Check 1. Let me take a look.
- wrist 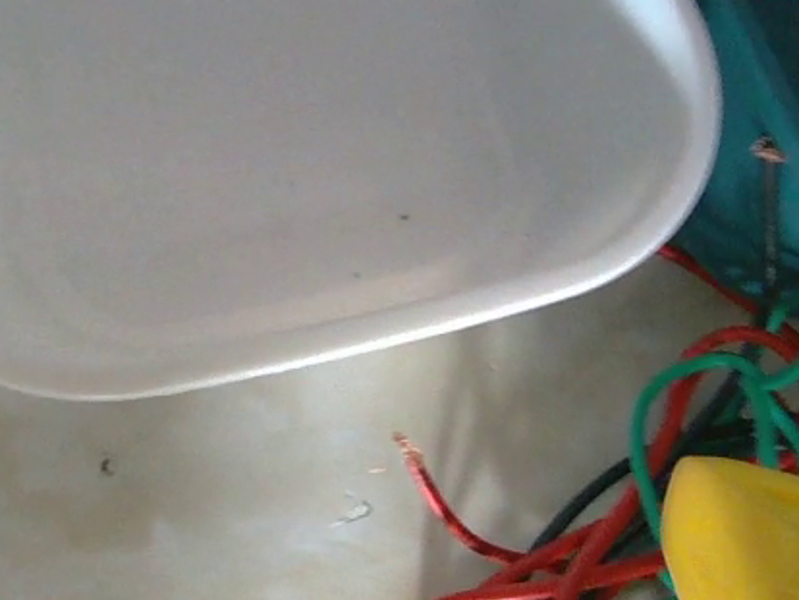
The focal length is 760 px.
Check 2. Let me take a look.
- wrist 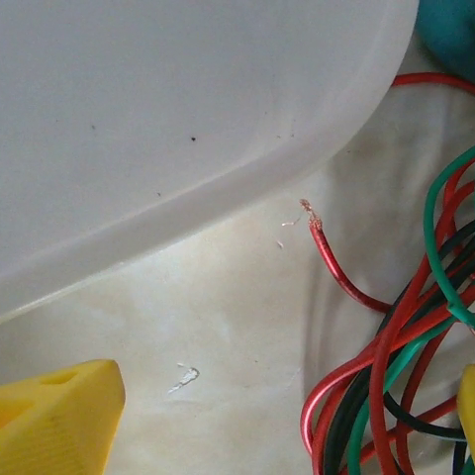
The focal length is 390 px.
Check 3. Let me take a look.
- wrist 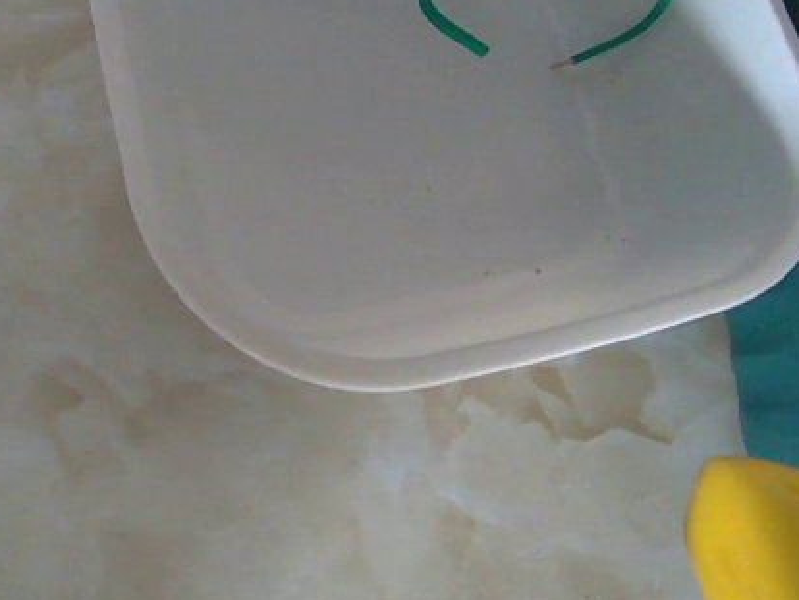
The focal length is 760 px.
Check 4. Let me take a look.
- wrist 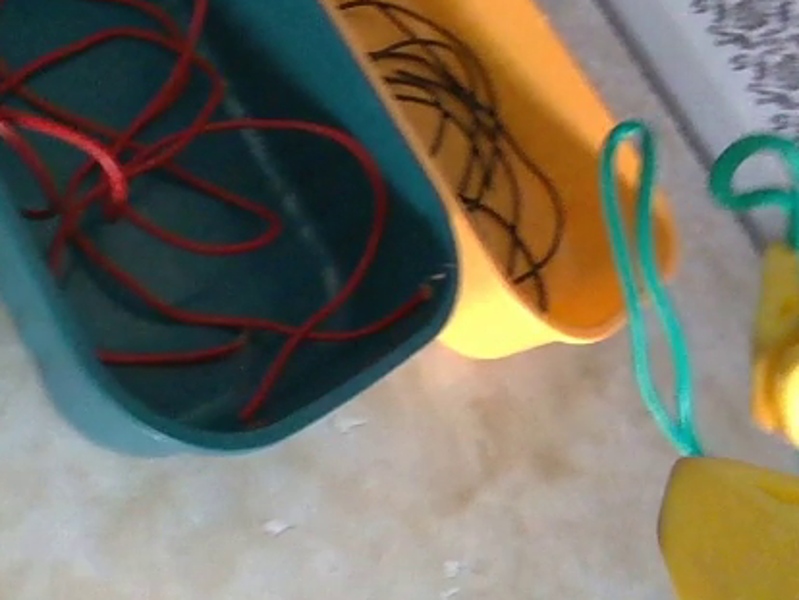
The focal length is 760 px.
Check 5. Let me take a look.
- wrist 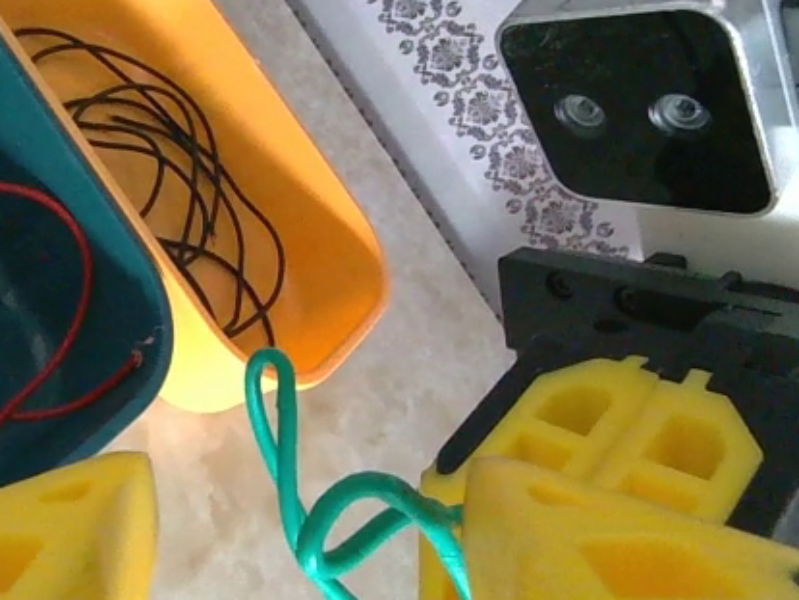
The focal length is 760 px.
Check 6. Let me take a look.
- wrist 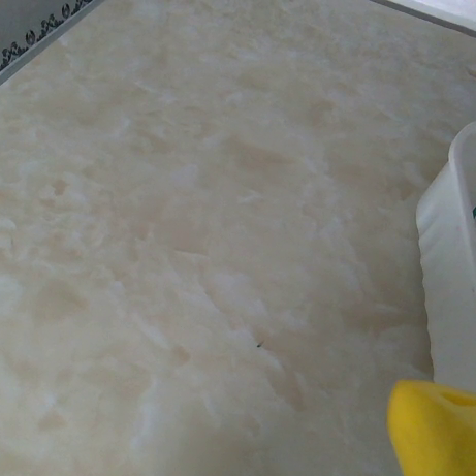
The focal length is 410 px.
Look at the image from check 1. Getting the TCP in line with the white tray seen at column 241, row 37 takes 19 millimetres left and 24 millimetres up.
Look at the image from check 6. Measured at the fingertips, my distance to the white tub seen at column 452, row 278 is 195 millimetres.
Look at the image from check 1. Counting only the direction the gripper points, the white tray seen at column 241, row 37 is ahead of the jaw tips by 144 millimetres.
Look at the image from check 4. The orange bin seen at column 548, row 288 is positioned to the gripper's right.
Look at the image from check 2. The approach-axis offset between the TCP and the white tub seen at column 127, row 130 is 56 millimetres.
